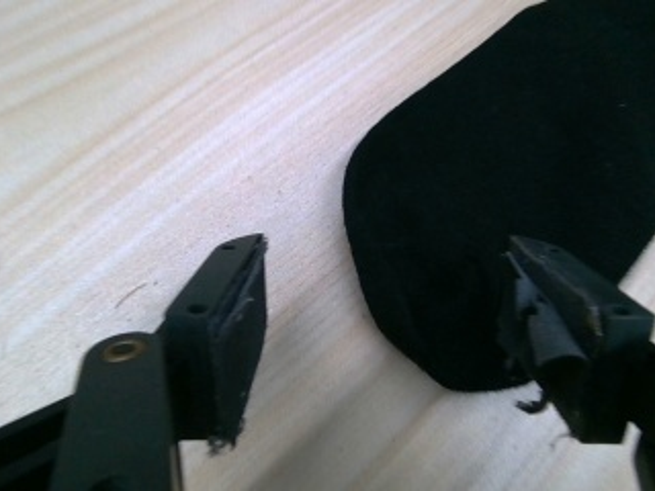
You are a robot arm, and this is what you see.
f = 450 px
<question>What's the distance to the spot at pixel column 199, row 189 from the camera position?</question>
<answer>Roughly 0.133 meters.</answer>
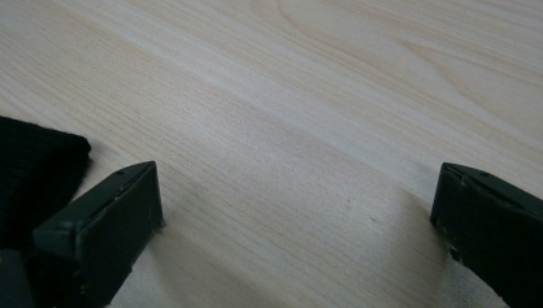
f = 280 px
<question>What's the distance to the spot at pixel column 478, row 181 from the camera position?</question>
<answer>Roughly 0.071 meters.</answer>
